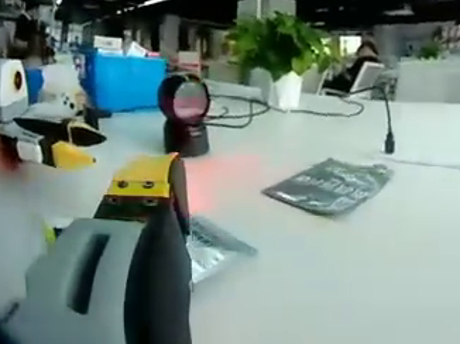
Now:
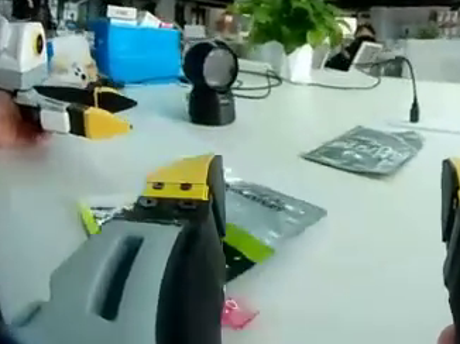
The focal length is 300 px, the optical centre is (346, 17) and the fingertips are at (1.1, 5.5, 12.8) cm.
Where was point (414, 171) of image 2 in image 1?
[375, 207]
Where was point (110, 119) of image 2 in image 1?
[75, 153]
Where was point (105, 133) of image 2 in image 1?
[71, 164]
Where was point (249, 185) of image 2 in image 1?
[197, 221]
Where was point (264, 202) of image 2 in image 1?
[202, 236]
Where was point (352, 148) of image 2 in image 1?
[314, 184]
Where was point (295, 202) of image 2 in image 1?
[230, 240]
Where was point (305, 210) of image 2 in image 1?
[235, 248]
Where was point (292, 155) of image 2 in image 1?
[255, 191]
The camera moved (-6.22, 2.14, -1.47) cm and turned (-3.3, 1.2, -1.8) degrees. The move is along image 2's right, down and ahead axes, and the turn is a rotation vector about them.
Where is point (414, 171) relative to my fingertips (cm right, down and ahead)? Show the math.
Same point in image 1: (375, 207)
Lens distortion: too large to triangulate
Depth ~ 30.5 cm
Right of the camera ~ 7.8 cm
Down from the camera ~ 17.6 cm
From the fingertips = (right, down, depth) - fingertips = (7.8, 17.6, 30.5) - (1.1, 5.5, 12.8) = (6.7, 12.1, 17.7) cm
Between the fingers? no
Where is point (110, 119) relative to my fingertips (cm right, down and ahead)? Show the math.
Same point in image 1: (75, 153)
Lens distortion: too large to triangulate
Depth ~ 20.2 cm
Right of the camera ~ -21.8 cm
Down from the camera ~ 9.4 cm
From the fingertips = (right, down, depth) - fingertips = (-21.8, 9.4, 20.2) - (1.1, 5.5, 12.8) = (-22.9, 3.9, 7.4) cm
Between the fingers? no
